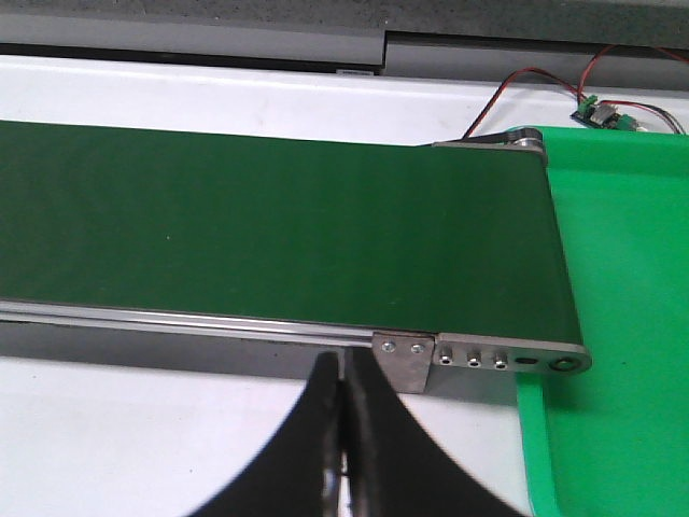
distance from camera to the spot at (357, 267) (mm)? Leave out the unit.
309
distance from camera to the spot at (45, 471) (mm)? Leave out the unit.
302
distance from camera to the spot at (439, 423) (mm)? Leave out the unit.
320
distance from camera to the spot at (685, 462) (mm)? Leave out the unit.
302
